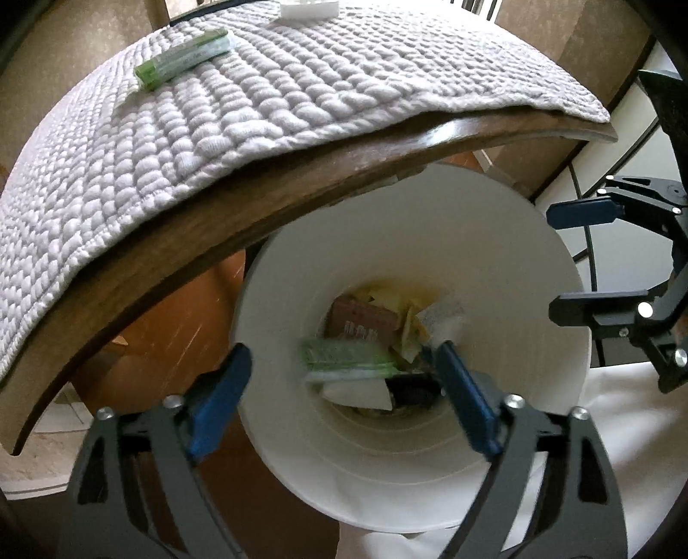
Operator: Estimate the camera's range to the bin near (494, 240). No need to be exact.
Robot: 215mm
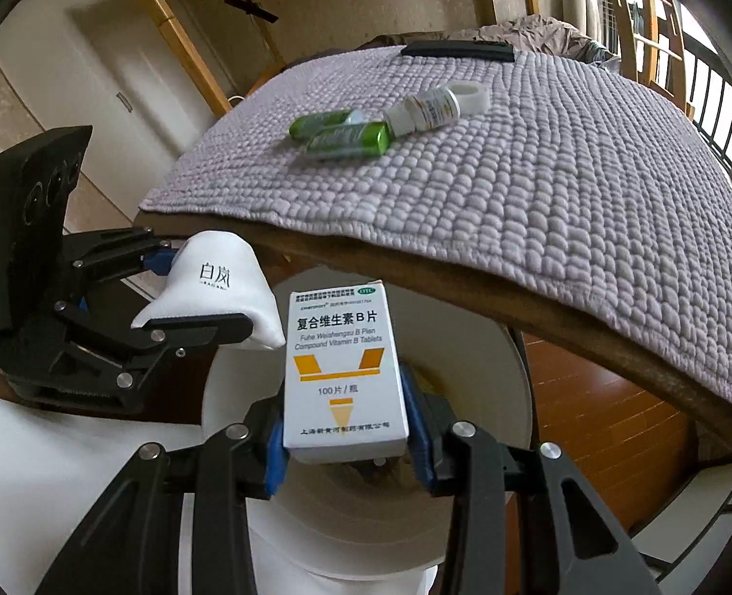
Operator: Estimate the camera's range to the surface at (224, 430). No need to be exact.
Robot: 73mm
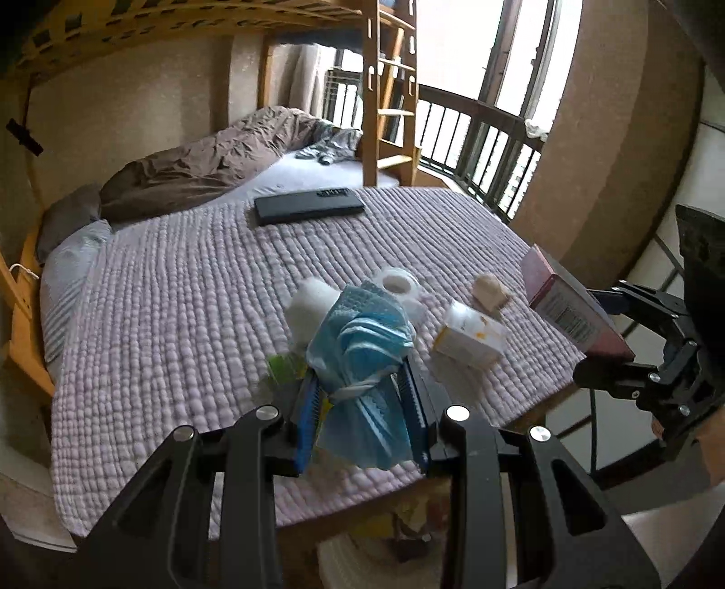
Operator: Estimate the camera's range to the beige crumpled wad near (489, 290). No need to be exact.
Robot: 287mm
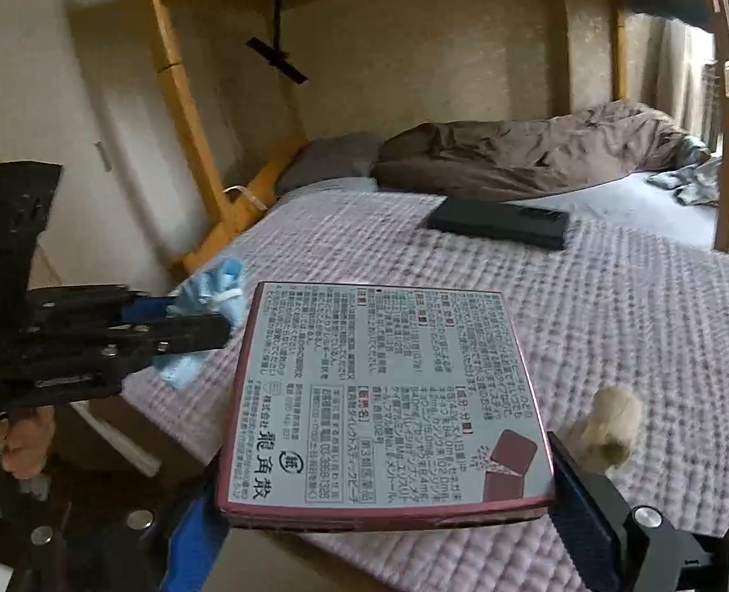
Operator: Estimate the camera's range to the surface at (213, 390). No need to be exact.
Robot: 332mm
